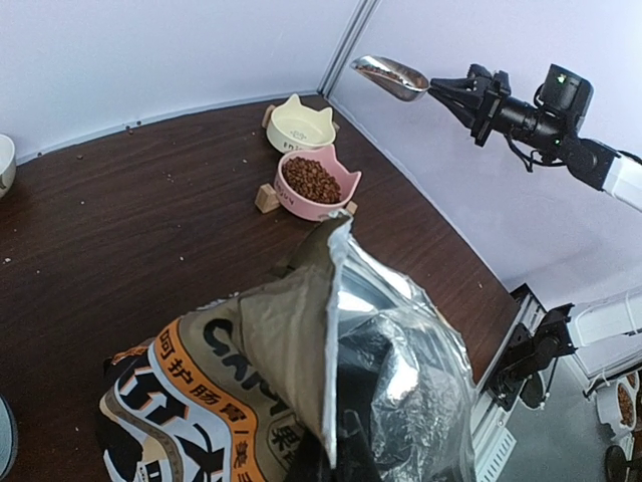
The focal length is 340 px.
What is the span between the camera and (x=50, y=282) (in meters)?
0.318

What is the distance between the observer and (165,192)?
46.1 centimetres

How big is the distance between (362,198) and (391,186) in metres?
0.098

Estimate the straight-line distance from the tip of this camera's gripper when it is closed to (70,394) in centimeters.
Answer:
34.6

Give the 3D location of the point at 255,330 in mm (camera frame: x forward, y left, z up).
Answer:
(105, 24, -26)

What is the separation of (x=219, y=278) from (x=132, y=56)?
39.7 cm

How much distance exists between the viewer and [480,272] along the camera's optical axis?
0.651 metres

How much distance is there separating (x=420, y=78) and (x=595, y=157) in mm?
260

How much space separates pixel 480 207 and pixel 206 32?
66.5 cm

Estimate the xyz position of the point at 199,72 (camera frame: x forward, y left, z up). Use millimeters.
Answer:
(553, 250, 341)

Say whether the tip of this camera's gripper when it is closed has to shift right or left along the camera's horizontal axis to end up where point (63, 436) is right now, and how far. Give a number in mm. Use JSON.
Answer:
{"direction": "left", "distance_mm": 279}

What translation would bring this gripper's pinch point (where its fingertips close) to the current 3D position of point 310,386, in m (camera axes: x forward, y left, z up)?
(-0.009, 0.006, 0.017)

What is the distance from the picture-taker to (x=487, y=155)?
64.5 centimetres

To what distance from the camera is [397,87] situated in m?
0.418

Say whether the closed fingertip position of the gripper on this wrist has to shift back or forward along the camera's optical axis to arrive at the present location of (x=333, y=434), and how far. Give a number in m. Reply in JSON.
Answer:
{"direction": "back", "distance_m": 0.022}

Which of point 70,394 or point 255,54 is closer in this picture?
point 70,394

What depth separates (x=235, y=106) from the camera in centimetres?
64.1

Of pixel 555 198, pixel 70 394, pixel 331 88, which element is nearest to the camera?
pixel 70 394

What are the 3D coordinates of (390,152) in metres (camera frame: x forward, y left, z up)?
(0.805, -0.151, 0.245)

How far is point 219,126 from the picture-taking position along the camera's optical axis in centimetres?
59.1

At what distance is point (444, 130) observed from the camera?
68.7 centimetres

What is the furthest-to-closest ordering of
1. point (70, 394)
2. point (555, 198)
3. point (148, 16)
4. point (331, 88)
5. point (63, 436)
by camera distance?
point (331, 88), point (555, 198), point (148, 16), point (70, 394), point (63, 436)

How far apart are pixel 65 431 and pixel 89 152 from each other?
420mm

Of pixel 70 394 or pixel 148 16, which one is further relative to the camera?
pixel 148 16

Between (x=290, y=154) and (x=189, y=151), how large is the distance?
0.176 metres

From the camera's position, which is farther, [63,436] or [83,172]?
[83,172]

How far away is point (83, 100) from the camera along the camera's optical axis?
0.418 meters
